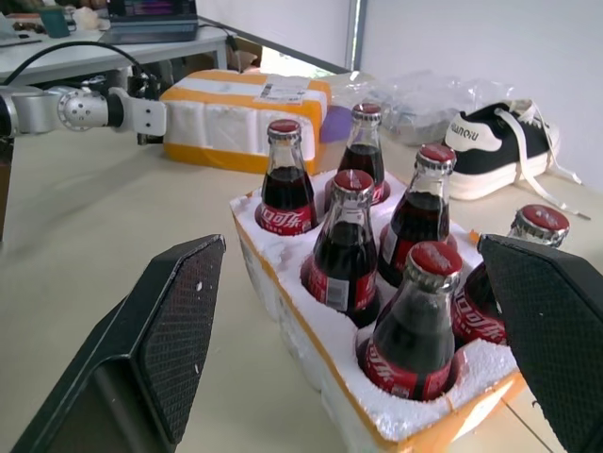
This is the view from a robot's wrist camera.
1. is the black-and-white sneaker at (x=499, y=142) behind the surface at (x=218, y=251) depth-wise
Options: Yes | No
Yes
